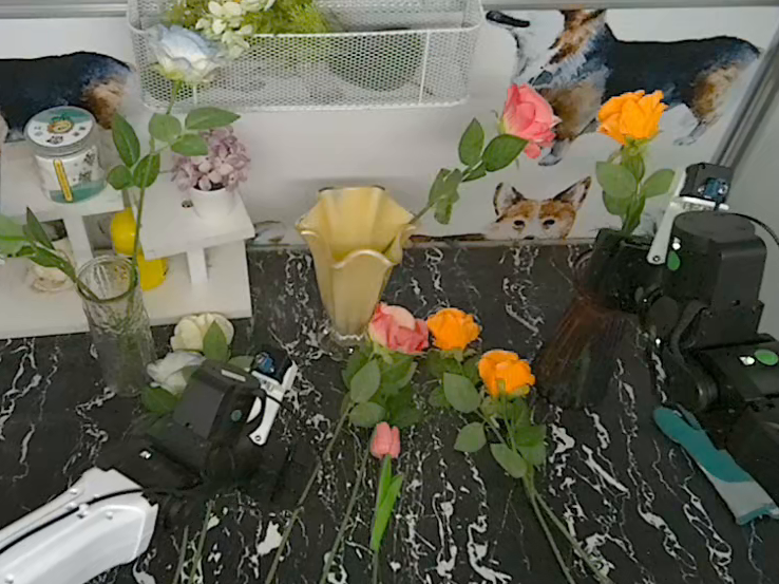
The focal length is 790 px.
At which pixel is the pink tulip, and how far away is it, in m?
(386, 439), 0.988 m
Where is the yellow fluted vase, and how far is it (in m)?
(355, 238), 1.032 m
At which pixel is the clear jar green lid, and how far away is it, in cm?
(70, 165), 93.1 cm
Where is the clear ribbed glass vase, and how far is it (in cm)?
(118, 321), 96.9 cm
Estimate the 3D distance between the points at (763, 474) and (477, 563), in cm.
42.7
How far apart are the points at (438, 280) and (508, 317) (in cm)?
11.9
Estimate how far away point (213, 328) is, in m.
1.062
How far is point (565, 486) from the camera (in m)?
0.977
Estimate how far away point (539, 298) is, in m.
1.185
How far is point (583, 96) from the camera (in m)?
1.088
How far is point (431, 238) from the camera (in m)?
1.288
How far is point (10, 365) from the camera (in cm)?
110.3
